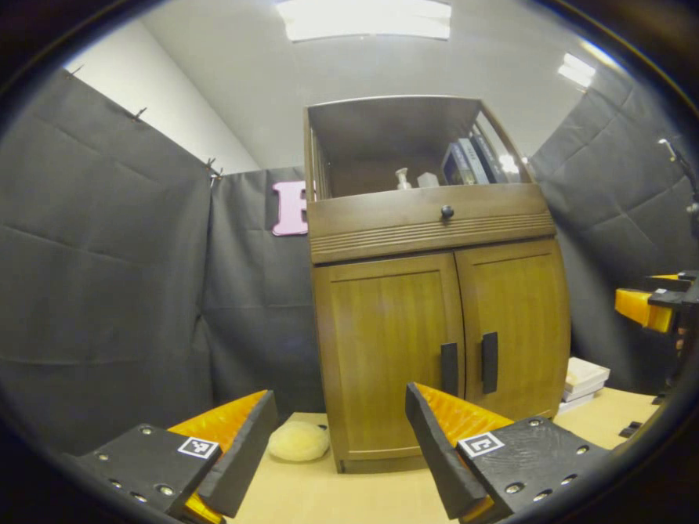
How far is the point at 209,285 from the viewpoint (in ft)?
3.92

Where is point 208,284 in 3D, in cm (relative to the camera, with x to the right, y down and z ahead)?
(-75.6, 13.8, 119.5)

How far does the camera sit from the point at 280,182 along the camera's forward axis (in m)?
1.39

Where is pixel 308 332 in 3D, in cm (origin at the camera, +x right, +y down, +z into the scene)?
(-19.2, 37.8, 113.0)

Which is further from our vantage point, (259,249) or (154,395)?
(259,249)

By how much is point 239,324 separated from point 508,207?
4.078ft

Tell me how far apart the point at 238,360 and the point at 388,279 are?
0.99 metres

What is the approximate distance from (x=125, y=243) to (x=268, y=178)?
3.102ft

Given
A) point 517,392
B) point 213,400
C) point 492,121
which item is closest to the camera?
point 517,392

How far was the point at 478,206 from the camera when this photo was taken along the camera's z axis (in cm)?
55.1

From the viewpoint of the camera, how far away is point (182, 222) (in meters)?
1.18

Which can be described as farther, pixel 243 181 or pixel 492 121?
pixel 243 181

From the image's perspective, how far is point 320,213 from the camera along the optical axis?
1.953 ft

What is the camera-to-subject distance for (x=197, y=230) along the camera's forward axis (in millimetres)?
1265

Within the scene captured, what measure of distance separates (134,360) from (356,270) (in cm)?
101.2

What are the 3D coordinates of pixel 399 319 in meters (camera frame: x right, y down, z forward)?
(0.107, 0.139, 0.513)

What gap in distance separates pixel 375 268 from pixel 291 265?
766mm

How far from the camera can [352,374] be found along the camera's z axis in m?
0.50

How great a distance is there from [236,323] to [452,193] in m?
1.15

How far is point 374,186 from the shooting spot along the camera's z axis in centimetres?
101.6

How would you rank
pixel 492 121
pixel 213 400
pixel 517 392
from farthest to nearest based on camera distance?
pixel 213 400, pixel 492 121, pixel 517 392

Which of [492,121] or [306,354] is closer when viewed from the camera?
[492,121]

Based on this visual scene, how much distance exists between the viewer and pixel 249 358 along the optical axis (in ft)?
3.59
